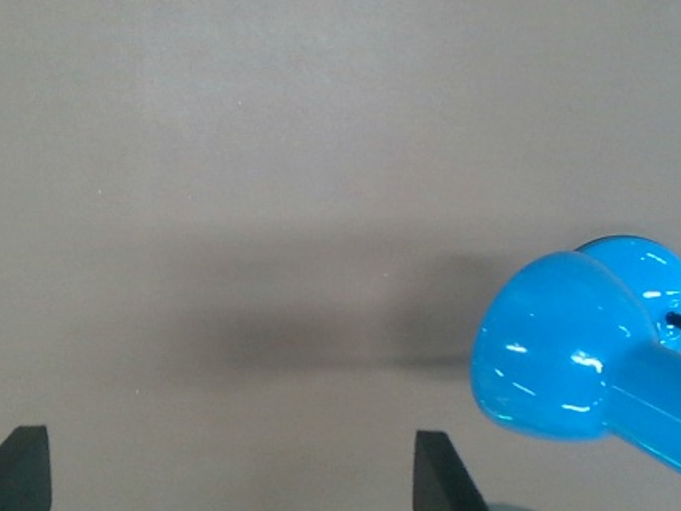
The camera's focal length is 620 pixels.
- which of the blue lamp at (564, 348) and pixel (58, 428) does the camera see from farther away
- That would be pixel (58, 428).
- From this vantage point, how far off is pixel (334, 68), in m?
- Its depth is about 0.531 m.
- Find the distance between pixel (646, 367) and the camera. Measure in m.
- Approximately 0.332 m.
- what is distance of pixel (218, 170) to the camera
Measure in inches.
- The depth is 21.3 in.
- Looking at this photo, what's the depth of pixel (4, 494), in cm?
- I'd say 12.0 cm.
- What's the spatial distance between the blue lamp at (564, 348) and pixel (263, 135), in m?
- Close to 0.308 m.
